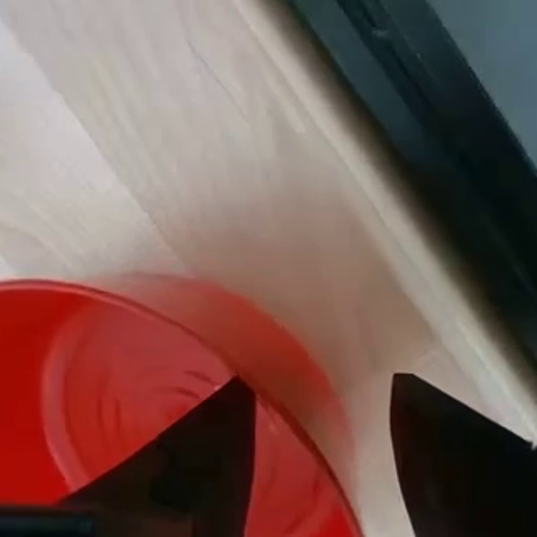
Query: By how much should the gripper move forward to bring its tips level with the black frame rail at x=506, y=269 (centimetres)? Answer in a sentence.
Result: Measured along the approach axis, the fingertips are short of the black frame rail at x=506, y=269 by 1.7 centimetres.
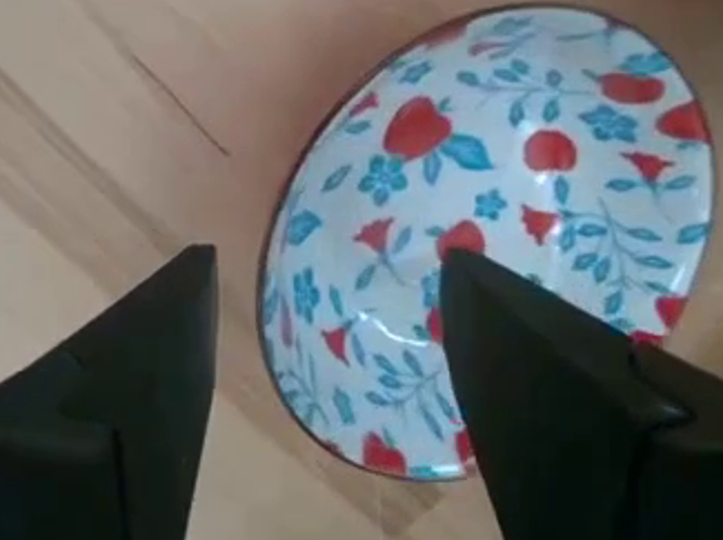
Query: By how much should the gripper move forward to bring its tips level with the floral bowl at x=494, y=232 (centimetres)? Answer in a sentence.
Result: Measured along the approach axis, the fingertips are short of the floral bowl at x=494, y=232 by 9.5 centimetres.
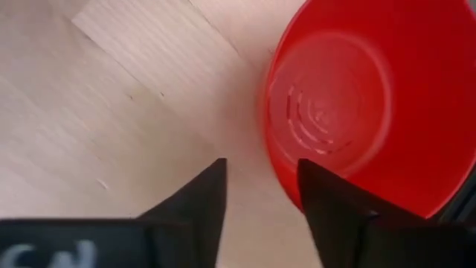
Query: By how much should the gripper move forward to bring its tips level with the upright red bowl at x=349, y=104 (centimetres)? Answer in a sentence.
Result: Measured along the approach axis, the fingertips are short of the upright red bowl at x=349, y=104 by 5.3 centimetres.
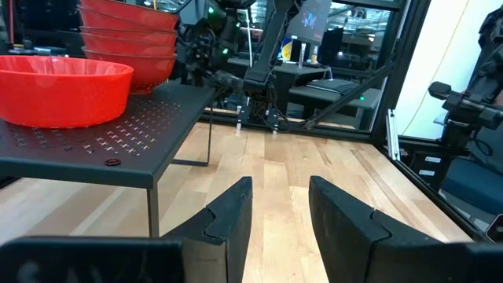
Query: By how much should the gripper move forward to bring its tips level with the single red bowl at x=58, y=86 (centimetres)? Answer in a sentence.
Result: Measured along the approach axis, the fingertips are short of the single red bowl at x=58, y=86 by 9.3 centimetres.
